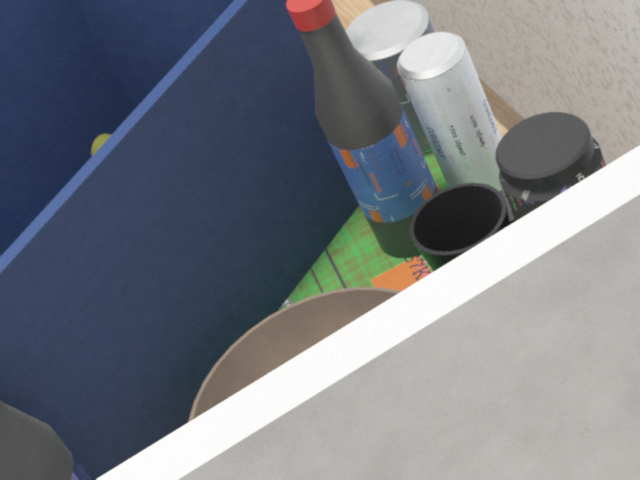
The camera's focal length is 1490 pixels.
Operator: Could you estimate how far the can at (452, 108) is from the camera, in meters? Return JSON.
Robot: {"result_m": 1.100}
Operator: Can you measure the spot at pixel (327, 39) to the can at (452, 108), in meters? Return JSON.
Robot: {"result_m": 0.123}
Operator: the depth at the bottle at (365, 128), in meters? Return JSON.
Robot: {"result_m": 1.064}
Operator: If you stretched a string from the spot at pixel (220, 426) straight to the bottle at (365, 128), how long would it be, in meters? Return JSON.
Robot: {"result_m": 0.598}
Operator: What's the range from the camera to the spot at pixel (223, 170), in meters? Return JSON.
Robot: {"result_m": 1.088}
